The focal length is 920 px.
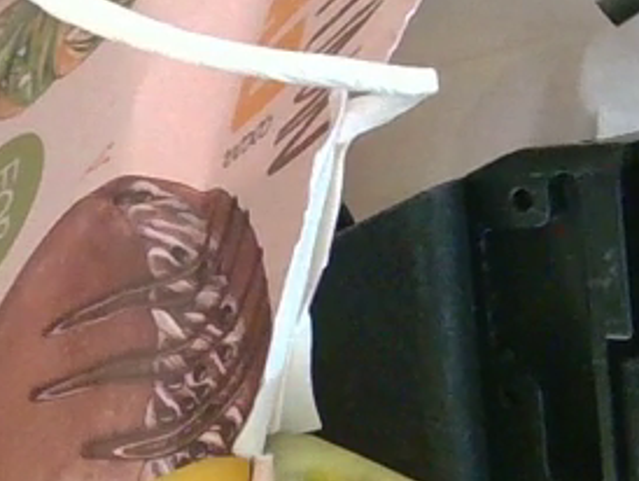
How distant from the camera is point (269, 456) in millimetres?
86

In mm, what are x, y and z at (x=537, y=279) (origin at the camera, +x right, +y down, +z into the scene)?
(30, 5, 129)

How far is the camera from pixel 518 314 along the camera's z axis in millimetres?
132

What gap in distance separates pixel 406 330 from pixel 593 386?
0.025 metres

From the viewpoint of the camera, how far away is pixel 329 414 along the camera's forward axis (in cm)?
14.2

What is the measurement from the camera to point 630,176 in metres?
0.122

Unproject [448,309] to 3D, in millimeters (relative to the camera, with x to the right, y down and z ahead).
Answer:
(18, 9, 129)

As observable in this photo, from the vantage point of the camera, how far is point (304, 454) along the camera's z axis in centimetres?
8.8

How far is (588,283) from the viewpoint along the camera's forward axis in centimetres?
12.3

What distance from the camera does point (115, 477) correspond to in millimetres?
115

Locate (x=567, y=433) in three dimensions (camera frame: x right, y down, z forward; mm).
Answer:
(33, 26, 129)

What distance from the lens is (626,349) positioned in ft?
0.402

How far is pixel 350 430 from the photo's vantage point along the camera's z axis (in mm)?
140
